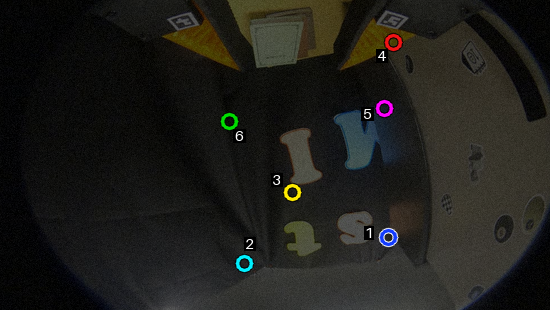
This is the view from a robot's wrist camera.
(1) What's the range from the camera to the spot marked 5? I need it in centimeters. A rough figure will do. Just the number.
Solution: 44
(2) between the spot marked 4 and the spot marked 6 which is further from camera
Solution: spot marked 6
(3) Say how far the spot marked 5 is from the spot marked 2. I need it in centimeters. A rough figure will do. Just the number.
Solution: 111
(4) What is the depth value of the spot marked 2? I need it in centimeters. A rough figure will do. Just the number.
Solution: 88
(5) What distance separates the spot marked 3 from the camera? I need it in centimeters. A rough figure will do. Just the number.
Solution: 95
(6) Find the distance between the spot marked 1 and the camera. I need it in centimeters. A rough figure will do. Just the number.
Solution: 73
